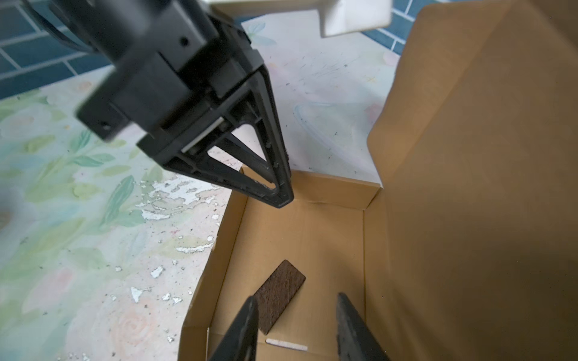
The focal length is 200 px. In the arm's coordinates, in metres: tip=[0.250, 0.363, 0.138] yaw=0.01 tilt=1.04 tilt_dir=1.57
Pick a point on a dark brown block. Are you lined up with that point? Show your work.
Dark brown block: at (275, 292)
Where the gripper would land if it went straight down: (288, 317)
Offset right in the picture ≈ -0.013 m
Offset up in the picture ≈ 0.021 m
Picture right, in the arm's axes = (cos(yaw), sin(yaw)) = (cos(0.01), sin(0.01)) = (1.000, 0.010)
Picture up, in the arm's axes = (-sin(yaw), cos(yaw)) = (-0.010, 1.000)
Move = offset right × picture right + offset up × picture up = -0.013 × (1.000, 0.010) + 0.021 × (-0.010, 1.000) = (-0.013, 0.021) m
Target = tip + move = (0.250, 0.363) + (-0.013, 0.021) = (0.237, 0.384) m
Length of the move = √((-0.013)² + 0.021²) = 0.025 m
Lined up (within 0.02 m)? 0.025 ≥ 0.02, so no
